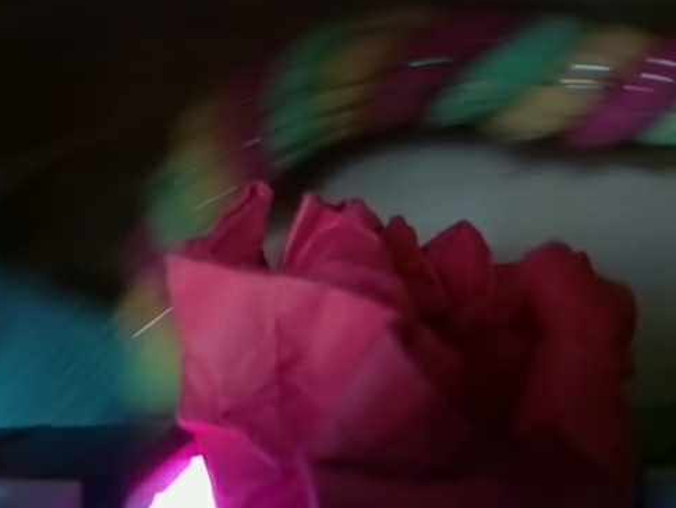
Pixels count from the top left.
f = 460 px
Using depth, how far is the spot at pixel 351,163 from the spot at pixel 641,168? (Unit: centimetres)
5.0 cm
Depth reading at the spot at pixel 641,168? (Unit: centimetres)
7.6 cm
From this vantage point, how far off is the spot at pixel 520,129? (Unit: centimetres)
7.4 cm
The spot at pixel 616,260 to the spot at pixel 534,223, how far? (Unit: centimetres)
1.5 cm
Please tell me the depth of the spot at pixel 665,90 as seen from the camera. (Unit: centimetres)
6.7 cm
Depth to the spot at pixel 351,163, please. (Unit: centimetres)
8.7 cm
